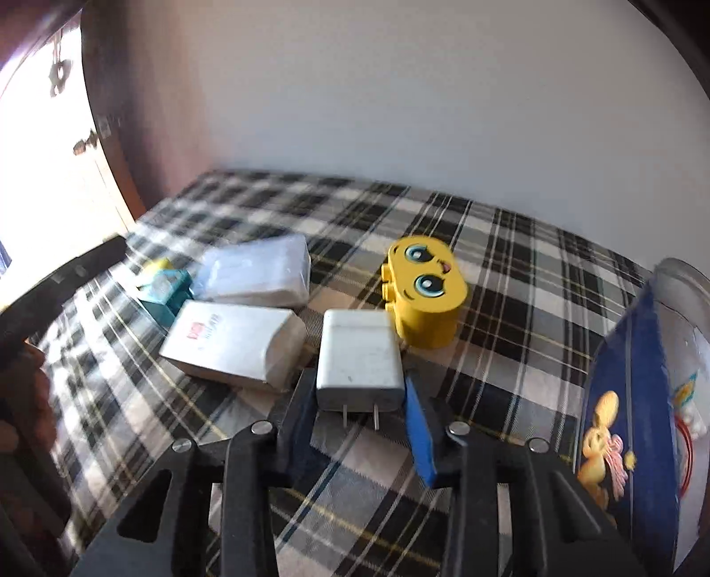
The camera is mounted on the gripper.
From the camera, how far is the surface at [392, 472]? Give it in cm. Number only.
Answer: 10.4
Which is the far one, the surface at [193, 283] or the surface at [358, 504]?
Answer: surface at [193, 283]
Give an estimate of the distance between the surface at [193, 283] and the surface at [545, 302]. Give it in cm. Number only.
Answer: 24.9
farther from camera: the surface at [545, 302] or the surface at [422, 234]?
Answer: surface at [422, 234]
